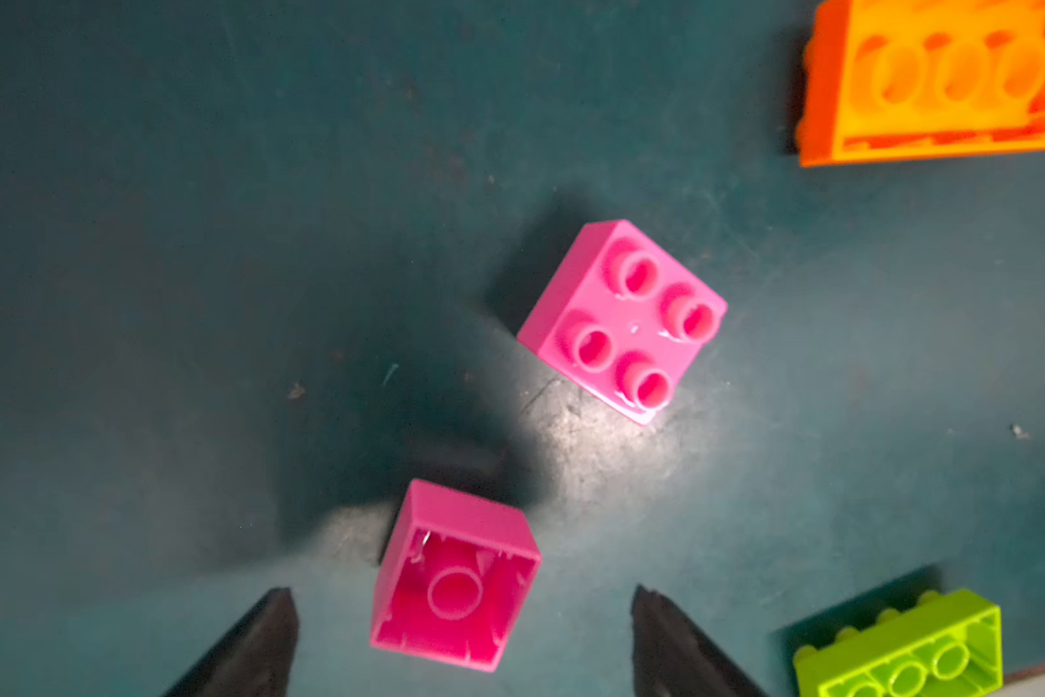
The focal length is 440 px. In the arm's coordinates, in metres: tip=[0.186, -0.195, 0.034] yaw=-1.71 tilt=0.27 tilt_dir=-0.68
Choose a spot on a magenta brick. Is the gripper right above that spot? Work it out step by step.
Magenta brick: at (453, 580)
Where the gripper would land: (466, 608)
Gap right in the image ≈ -0.003 m
Gap up in the image ≈ 0.004 m
Image right, in the arm's axes = (cos(yaw), sin(yaw)) = (cos(-1.71), sin(-1.71)) = (-0.139, -0.990)
Image up, in the arm's axes = (-sin(yaw), cos(yaw)) = (0.990, -0.139)
Move = gap right × image right + gap up × image up = -0.003 × (-0.139, -0.990) + 0.004 × (0.990, -0.139) = (0.004, 0.002) m
Goal = tip + move = (0.186, -0.195) + (0.004, 0.002) = (0.190, -0.193) m
Distance to move = √(0.004² + 0.002²) = 0.004 m
Lined up (within 0.02 m)? 0.004 < 0.02, so yes
